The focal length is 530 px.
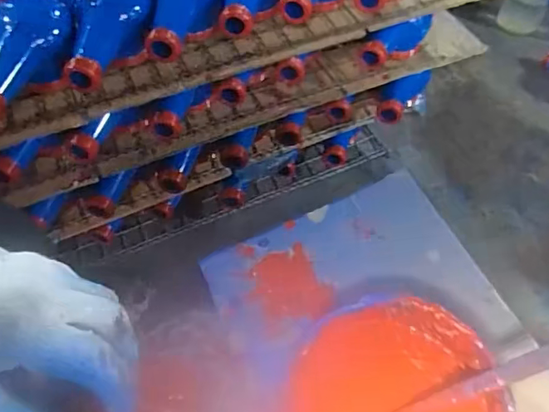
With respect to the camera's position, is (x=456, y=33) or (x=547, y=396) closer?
(x=547, y=396)

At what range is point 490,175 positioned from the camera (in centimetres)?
94.8

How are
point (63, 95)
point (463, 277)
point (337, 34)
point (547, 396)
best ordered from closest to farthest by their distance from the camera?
point (547, 396) → point (463, 277) → point (63, 95) → point (337, 34)

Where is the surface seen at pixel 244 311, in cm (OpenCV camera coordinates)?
(-3.1, 10.7, 54.4)

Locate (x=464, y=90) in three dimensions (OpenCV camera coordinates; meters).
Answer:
(0.372, -0.228, 1.051)

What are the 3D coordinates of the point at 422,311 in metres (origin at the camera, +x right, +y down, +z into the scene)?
(0.116, 0.082, 0.430)

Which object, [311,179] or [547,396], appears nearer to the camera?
[547,396]

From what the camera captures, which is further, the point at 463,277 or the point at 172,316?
the point at 172,316

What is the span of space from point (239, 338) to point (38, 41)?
38.4 centimetres

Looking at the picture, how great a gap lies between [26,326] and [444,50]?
0.759 metres

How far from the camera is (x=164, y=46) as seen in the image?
0.583 m

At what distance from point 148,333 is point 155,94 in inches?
13.55

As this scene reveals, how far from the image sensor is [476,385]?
1.308ft

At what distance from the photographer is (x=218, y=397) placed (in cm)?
69.8

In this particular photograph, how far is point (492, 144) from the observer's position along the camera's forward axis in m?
0.978

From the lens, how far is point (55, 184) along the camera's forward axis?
25.56 inches

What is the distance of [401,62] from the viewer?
0.798 meters

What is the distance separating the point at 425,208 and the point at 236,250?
0.203m

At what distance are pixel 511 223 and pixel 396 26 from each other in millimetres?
399

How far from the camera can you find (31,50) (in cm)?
55.8

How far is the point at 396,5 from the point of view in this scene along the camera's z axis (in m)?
0.722

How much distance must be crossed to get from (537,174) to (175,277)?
637 mm

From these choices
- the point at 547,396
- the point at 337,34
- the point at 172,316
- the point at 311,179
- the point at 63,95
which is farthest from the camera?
the point at 311,179
